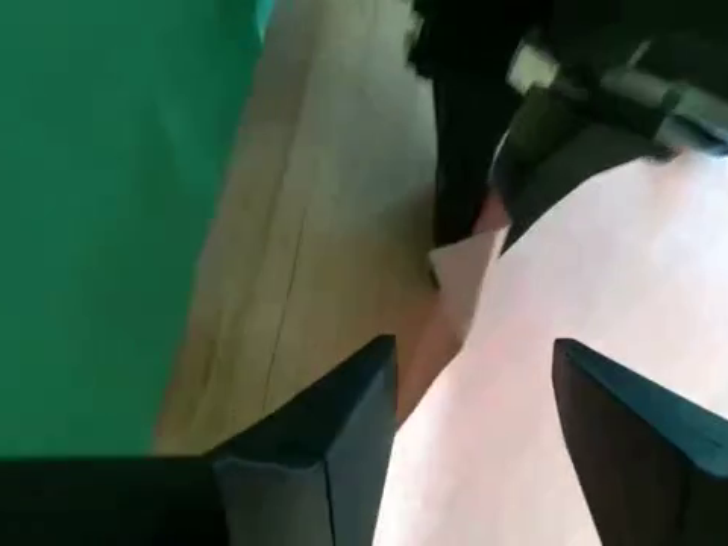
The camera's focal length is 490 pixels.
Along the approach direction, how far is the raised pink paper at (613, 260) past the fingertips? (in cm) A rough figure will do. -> 12 centimetres
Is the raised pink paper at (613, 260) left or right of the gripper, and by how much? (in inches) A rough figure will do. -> Right 3 inches
